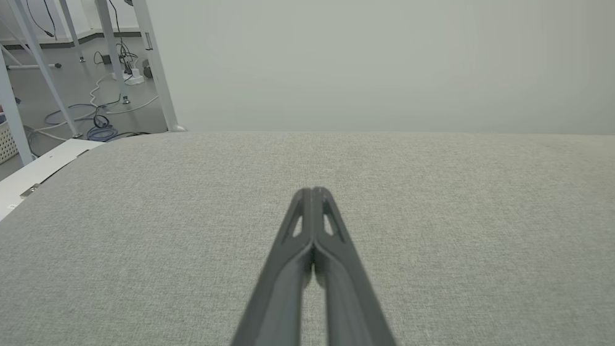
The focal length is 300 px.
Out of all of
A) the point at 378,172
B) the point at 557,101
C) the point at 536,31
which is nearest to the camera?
the point at 378,172

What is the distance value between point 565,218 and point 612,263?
54 millimetres

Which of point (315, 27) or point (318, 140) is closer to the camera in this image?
point (318, 140)

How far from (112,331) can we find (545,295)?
32.2cm

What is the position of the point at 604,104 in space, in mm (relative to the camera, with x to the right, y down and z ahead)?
(642, -148, 638)

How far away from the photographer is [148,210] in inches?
11.94

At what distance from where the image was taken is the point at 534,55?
1.914 ft

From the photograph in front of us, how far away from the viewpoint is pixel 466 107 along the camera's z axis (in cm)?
65.6

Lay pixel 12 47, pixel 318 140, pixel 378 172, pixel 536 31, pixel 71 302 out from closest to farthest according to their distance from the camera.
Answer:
pixel 71 302, pixel 378 172, pixel 318 140, pixel 536 31, pixel 12 47

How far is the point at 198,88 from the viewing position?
668mm

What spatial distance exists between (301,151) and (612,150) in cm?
44.5

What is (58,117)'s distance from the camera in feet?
4.381

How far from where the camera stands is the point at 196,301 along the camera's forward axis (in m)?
0.222

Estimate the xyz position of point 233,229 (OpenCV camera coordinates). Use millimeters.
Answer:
(-70, 53, 280)

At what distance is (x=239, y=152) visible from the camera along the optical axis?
15.68 inches

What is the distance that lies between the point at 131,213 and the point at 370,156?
28.2cm

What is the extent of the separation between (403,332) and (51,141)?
1.473 m

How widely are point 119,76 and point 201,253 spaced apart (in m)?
1.579

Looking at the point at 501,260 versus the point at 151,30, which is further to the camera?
the point at 151,30

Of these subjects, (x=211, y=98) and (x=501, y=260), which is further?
(x=211, y=98)

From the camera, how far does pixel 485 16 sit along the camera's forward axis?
54.8cm

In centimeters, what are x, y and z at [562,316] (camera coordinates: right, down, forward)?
(18.5, 10.4, 21.2)

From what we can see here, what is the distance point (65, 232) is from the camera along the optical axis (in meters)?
0.282
